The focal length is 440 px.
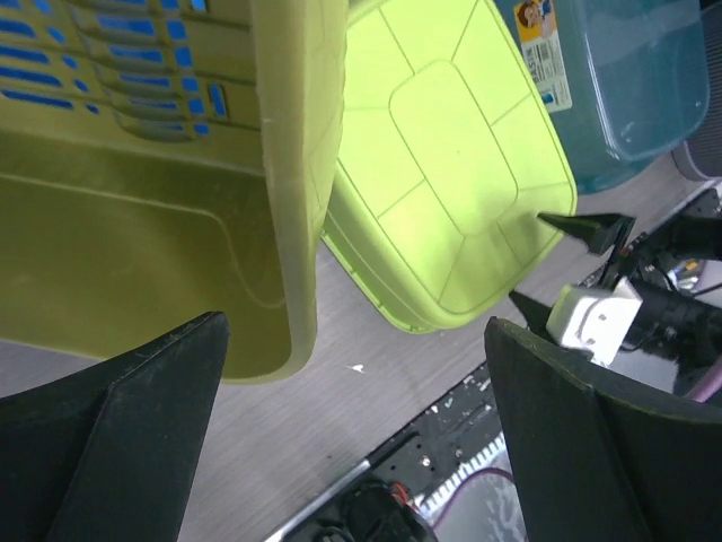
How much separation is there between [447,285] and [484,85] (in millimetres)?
196

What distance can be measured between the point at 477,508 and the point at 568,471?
0.583 m

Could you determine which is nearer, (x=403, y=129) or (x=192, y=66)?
(x=192, y=66)

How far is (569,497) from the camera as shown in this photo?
0.298 feet

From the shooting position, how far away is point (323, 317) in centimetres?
47.6

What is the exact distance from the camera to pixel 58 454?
6.6 cm

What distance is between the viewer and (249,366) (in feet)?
0.733

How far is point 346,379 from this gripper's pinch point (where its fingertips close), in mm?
362

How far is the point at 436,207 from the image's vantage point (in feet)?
1.381

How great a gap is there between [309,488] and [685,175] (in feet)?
2.283

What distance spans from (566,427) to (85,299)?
0.875 feet

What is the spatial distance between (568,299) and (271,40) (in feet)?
0.969

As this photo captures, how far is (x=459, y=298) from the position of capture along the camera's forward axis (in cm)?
44.4

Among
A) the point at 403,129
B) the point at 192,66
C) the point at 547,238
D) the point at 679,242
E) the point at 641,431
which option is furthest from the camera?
the point at 679,242

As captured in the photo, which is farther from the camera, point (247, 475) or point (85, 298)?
point (247, 475)

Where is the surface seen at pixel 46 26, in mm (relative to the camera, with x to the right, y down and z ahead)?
(-179, -140, 250)

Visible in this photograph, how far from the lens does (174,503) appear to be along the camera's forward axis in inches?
4.27

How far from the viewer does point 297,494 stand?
0.490m

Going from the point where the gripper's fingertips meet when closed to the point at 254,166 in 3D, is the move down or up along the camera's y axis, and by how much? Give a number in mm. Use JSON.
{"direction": "up", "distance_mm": 91}

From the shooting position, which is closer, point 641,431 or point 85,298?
point 641,431

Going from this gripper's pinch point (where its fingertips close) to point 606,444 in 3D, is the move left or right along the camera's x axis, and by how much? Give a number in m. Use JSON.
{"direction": "right", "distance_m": 0.045}

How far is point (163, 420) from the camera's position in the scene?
102mm

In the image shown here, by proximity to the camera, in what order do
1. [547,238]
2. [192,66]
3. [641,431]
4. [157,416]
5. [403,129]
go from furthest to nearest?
[547,238]
[403,129]
[192,66]
[157,416]
[641,431]

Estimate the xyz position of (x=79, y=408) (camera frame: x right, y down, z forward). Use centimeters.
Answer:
(-4.6, 2.2, 7.2)

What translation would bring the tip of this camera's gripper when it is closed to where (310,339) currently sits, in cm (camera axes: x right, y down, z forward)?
(-1.7, 0.9, 2.5)

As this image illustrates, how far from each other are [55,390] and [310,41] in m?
0.082

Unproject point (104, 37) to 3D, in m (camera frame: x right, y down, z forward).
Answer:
(-0.145, -0.133, 0.248)
